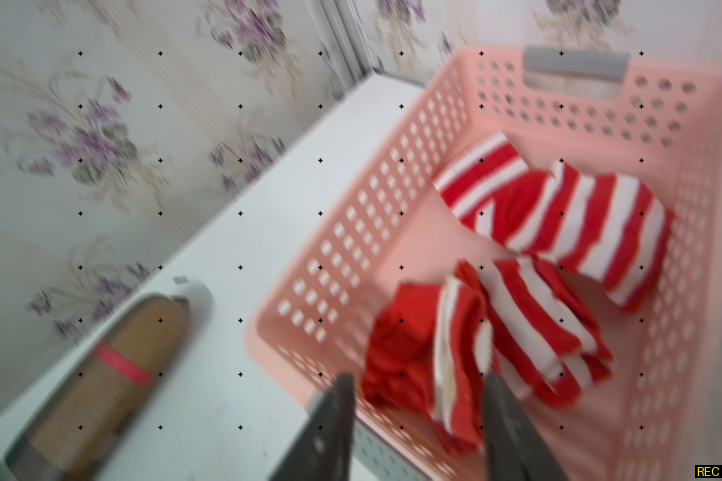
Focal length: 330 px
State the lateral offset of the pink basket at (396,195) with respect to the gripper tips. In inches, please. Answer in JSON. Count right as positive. {"right_in": -0.6}
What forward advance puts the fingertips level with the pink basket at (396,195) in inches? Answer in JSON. {"answer_in": 7.9}
